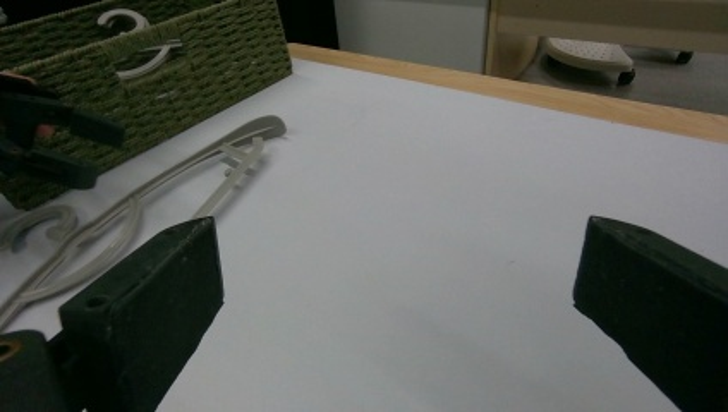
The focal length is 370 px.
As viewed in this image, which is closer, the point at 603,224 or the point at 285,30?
the point at 603,224

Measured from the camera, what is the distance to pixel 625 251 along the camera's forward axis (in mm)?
79

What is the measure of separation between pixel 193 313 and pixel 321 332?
17.2cm

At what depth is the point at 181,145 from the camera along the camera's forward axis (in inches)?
17.46

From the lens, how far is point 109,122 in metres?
0.33

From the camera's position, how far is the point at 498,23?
1.38 meters

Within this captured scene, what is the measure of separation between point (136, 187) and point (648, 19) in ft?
4.71

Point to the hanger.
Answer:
(163,179)

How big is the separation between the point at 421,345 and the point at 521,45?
175.9cm

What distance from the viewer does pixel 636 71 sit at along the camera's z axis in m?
1.66

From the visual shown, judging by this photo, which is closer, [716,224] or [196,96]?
[716,224]

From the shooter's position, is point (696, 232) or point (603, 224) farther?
point (696, 232)

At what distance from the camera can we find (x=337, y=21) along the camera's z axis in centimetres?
171.8

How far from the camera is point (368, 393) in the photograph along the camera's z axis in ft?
0.68

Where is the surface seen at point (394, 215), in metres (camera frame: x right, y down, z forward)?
(0.025, 0.008, 0.310)

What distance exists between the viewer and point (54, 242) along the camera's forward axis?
0.34 metres

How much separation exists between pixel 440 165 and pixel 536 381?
0.20 m

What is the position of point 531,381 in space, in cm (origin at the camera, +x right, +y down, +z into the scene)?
(9.1, 9.5, 20.0)
